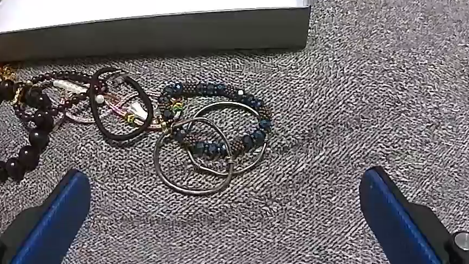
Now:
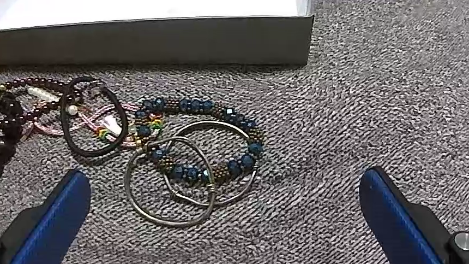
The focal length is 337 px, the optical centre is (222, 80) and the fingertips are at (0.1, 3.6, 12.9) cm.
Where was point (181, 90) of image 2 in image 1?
[196, 75]
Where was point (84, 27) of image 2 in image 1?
[104, 24]
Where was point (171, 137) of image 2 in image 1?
[191, 118]
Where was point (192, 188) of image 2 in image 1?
[213, 160]
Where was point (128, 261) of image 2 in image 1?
[161, 228]
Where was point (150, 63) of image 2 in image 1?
[166, 52]
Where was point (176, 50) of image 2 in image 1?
[189, 40]
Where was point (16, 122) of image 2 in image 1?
[48, 114]
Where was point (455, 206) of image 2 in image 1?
[438, 170]
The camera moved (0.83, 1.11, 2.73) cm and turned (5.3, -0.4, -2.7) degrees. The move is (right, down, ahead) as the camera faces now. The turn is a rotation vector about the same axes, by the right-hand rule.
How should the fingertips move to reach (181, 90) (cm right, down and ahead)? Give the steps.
Same point in image 1: (196, 75)
Lens distortion: small
Corrected for the turn = (196, 75) rotated by (-5.3, 0.4, 2.7) degrees = (198, 105)
Shift in x = 198 - 181 = 17 px
Pixels from centre = 198 - 222 = -24 px
Depth = (focal length * move right - pixels from centre * move ahead) / shift = (337 * 0.83 - (-24) * 2.73) / 17 = (279.71 - (-65.52)) / 17 = 345.23 / 17 = 20.3 cm
Right of the camera = (x - centre x) * depth / focal length = (181 - 222) * 20.3 / 337 = -2.5 cm
Down from the camera = (y - centre y) * depth / focal length = (90 - 80) * 20.3 / 337 = 0.6 cm
Offset = (right, down, depth) - fingertips = (-2.5, 0.6, 20.3) - (0.1, 3.6, 12.9) = (-2.6, -3.0, 7.4) cm
Between the fingers? no
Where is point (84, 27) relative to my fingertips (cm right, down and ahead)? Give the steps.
Same point in image 1: (104, 24)
Lens distortion: too large to triangulate
Depth by eye ~ 19.7 cm
Right of the camera ~ -8.7 cm
Down from the camera ~ -3.3 cm
Offset = (right, down, depth) - fingertips = (-8.7, -3.3, 19.7) - (0.1, 3.6, 12.9) = (-8.8, -6.9, 6.8) cm
Between the fingers? no
